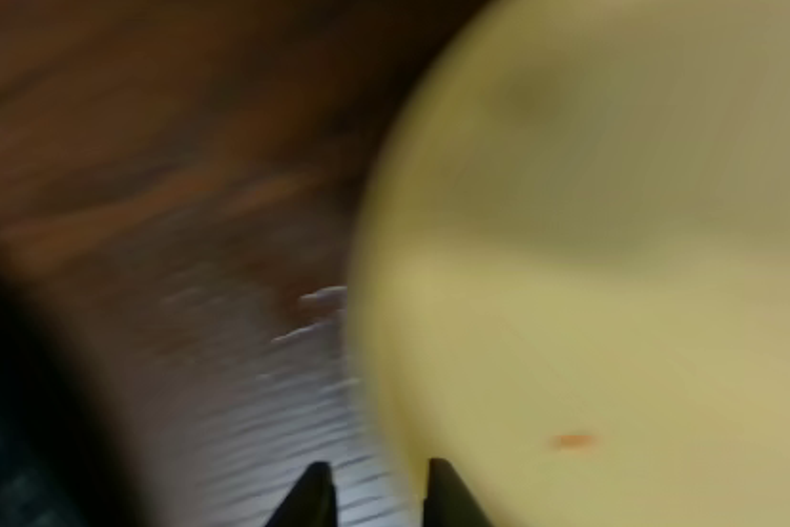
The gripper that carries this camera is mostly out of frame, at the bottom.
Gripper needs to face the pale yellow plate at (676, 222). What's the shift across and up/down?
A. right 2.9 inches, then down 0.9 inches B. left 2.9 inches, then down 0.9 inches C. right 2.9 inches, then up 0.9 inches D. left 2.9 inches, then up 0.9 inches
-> C
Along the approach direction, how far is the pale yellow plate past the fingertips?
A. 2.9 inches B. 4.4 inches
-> A
